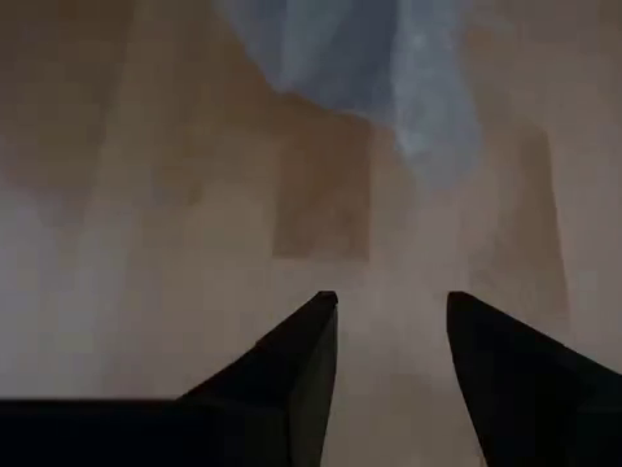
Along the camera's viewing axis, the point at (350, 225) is 19.1cm out.
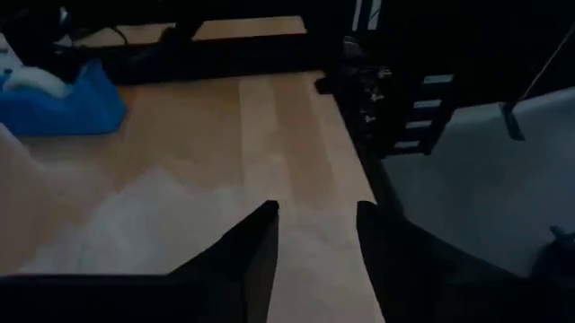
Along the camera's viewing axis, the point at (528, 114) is 143.7cm out.
